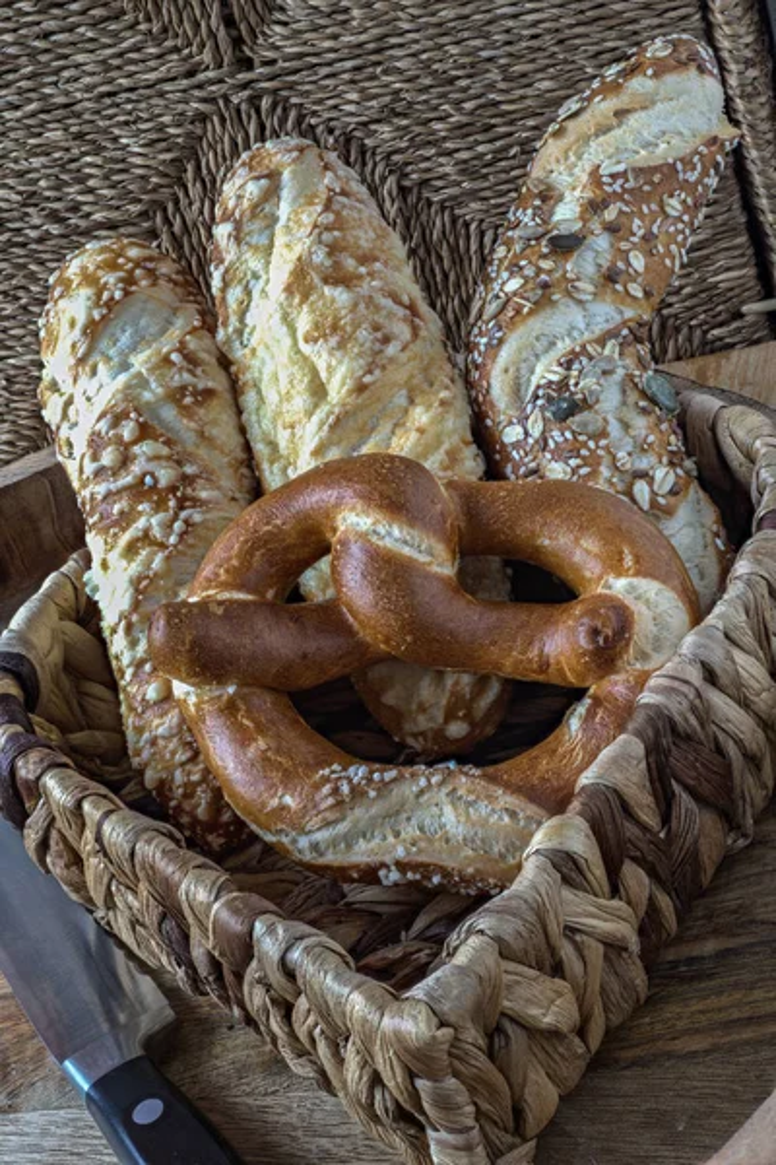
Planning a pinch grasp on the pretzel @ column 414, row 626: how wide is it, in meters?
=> The pretzel @ column 414, row 626: about 0.135m.
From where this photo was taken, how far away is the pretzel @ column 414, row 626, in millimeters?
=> Estimated at 480mm.
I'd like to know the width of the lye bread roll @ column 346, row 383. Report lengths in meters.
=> It measures about 0.062m.
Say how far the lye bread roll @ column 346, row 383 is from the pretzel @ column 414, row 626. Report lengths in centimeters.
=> The distance is about 9.7cm.
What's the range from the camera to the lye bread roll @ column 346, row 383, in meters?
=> It's about 0.544m away.
